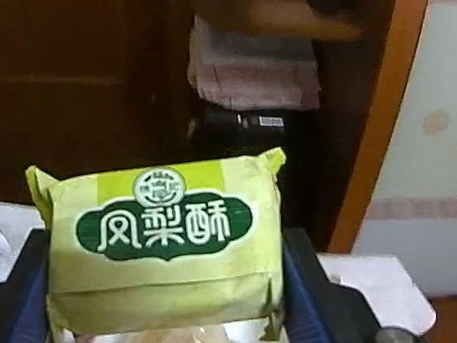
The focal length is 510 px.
Give me the width of the green packet, please. In cm, please. No need to be exact.
Answer:
5 cm.
How far into the scene is the green packet, counting from the camera (cm)? No need to be exact.
Answer:
11 cm.
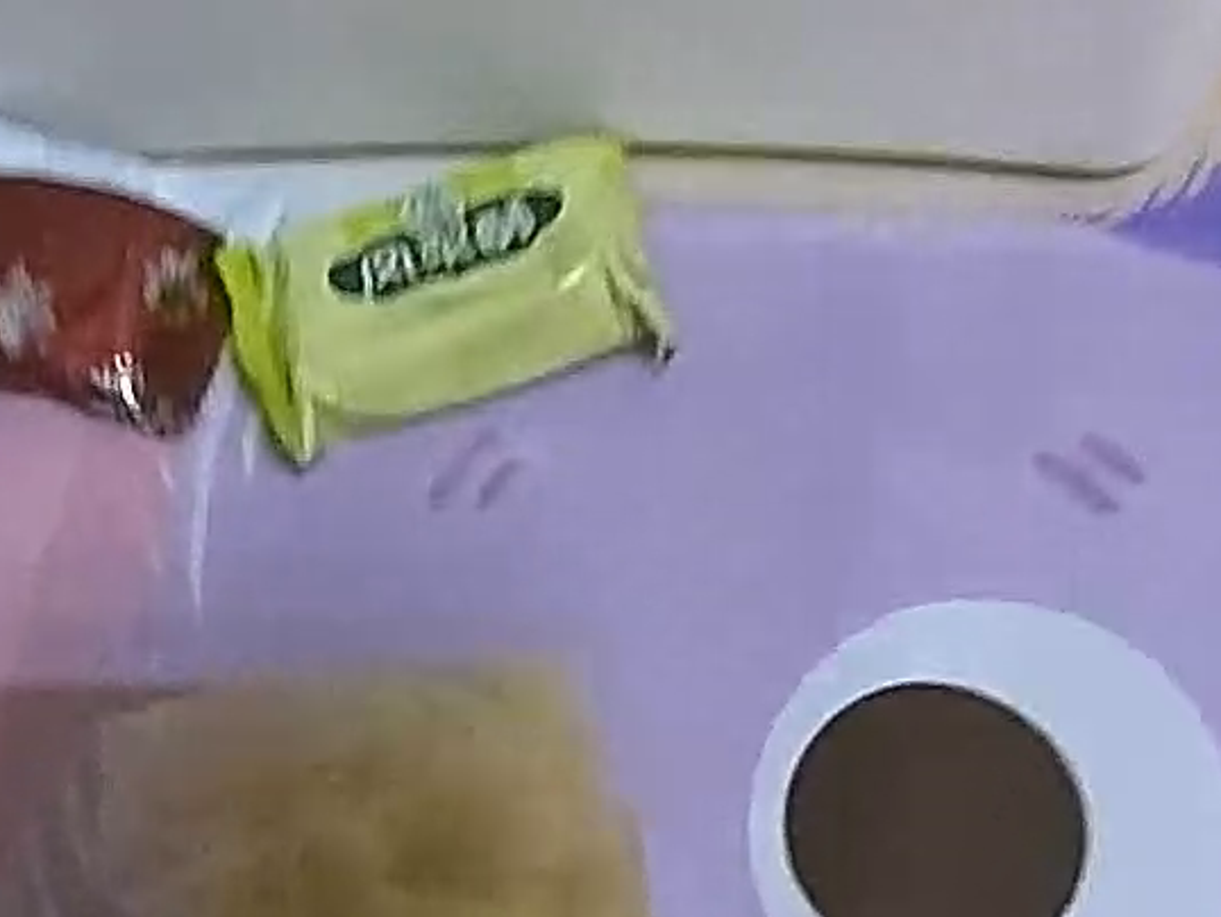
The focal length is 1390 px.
How far into the scene is the yellow-green packet, counting from the camera (cm)? No need to be exact.
Answer:
21 cm.
